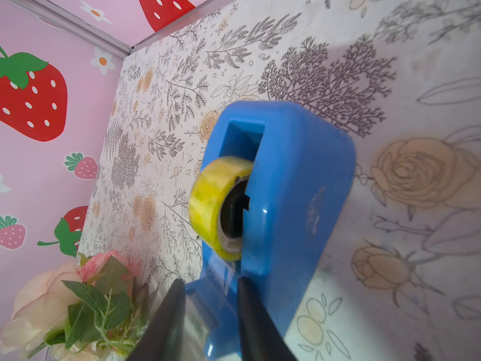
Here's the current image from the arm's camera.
- the bouquet horizontal side vs hand: Left.
- required fingertip move to reach the yellowish tape roll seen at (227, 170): Right 6 millimetres, then up 52 millimetres, then forward 15 millimetres.
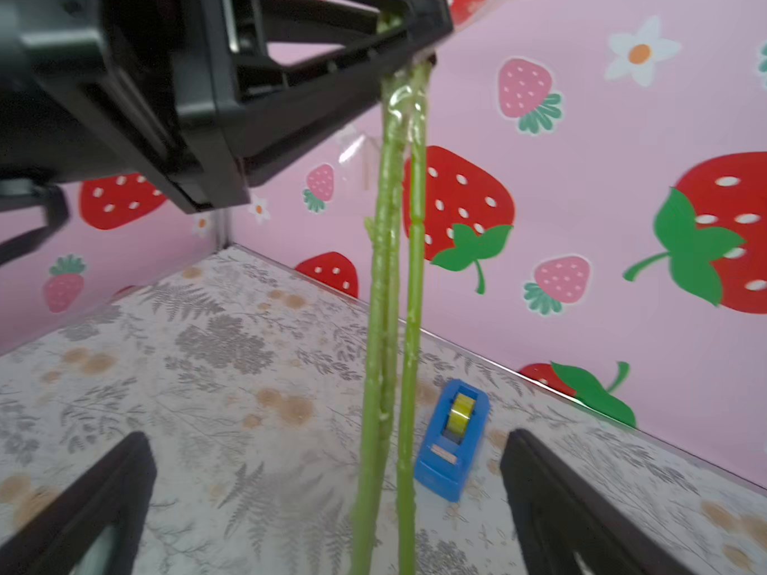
- the yellowish tape roll horizontal side vs hand: Right.
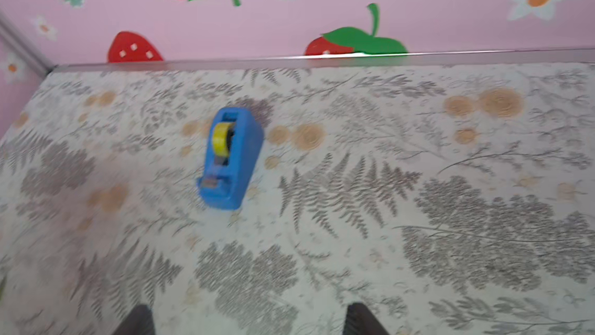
- the blue tape dispenser horizontal side vs hand: Left.
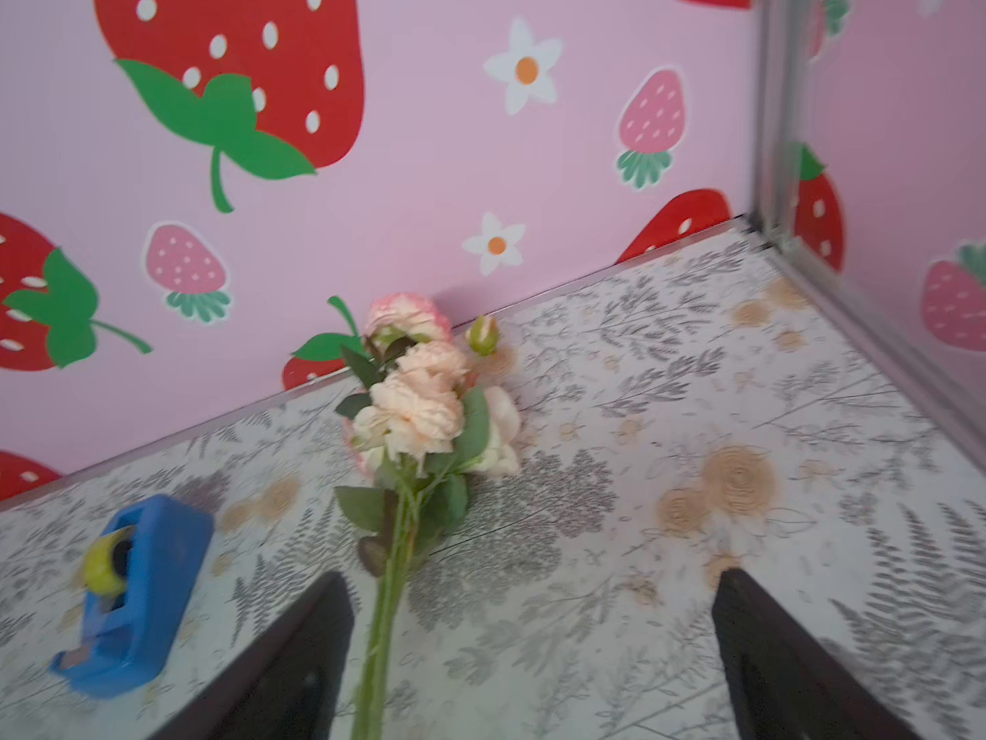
- the bouquet horizontal side vs hand: Left.
